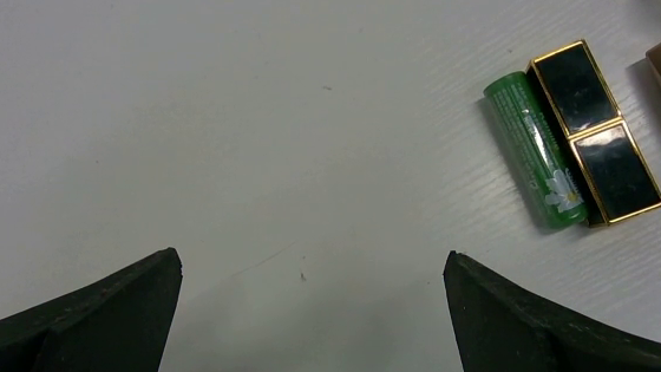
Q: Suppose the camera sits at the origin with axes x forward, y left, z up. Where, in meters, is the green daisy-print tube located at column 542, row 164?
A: (0.190, -0.086, 0.016)
